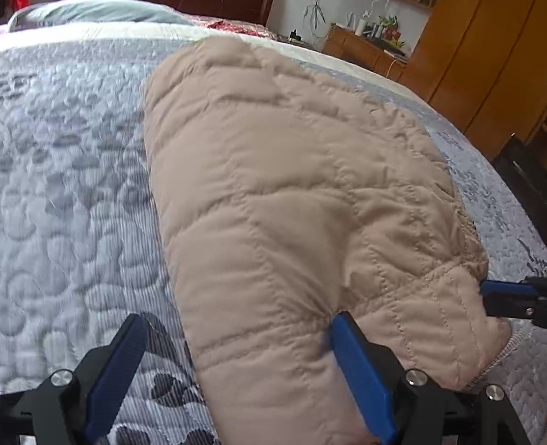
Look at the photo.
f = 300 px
Which is closest to the camera between the point at column 181, row 418 and the point at column 237, row 405?
=> The point at column 237, row 405.
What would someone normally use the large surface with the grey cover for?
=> Sleeping or resting on
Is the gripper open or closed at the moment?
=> The gripper's fingers are open.
I'd like the distance from the camera to the point at column 236, row 250. Answer in inches.
=> Approximately 4.7 inches.
Which would the camera see as farther away: the beige quilted puffer jacket @ column 301, row 215 or the point at column 191, row 151?
=> The point at column 191, row 151.
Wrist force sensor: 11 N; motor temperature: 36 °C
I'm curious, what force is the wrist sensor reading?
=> The wrist force sensor reads 11 N.
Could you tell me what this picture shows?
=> A folded beige quilted item lies on a grey quilted bed cover, with dark gripper fingers with blue pads reaching in around it and wooden furniture in the background.
Please determine whether the point at column 209, row 16 is closer to the camera than the point at column 0, row 124.
=> No.
